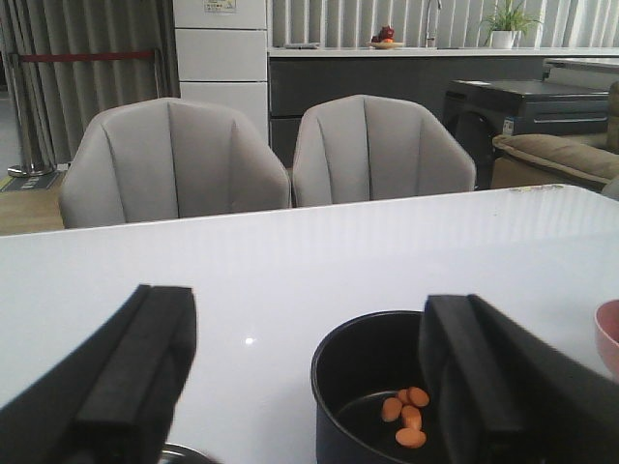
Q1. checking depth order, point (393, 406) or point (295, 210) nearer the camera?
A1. point (393, 406)

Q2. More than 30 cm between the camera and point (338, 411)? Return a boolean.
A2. true

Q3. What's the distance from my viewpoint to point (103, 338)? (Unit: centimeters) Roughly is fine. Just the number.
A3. 9

